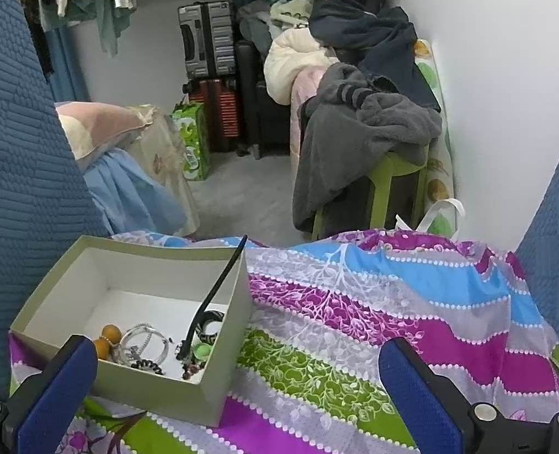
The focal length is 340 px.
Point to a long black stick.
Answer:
[211, 294]

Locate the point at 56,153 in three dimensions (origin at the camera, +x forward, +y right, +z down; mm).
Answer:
(406, -320, -112)

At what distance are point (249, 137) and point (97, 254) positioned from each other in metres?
1.399

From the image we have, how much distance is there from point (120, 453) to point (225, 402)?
134 millimetres

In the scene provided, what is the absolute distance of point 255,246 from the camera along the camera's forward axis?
0.549m

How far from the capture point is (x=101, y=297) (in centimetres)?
45.6

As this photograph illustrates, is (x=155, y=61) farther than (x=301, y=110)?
Yes

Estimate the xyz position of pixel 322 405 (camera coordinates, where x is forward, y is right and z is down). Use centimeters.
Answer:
(32.9, 5.2, 19.1)

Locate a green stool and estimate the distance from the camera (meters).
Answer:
(381, 188), 0.822 meters

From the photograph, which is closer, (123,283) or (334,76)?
(123,283)

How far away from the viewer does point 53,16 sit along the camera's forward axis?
4.227 ft

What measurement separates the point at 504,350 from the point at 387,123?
567mm

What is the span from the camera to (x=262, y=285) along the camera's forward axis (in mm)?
473

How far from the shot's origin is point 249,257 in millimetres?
517

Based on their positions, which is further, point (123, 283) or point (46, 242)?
point (123, 283)

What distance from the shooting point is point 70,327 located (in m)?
0.381

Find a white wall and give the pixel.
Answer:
(497, 11)

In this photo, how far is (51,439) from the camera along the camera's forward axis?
0.205 feet

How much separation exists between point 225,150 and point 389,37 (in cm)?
110.5

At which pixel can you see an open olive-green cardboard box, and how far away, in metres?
(33, 311), 0.316 metres

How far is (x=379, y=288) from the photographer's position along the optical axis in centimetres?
47.0
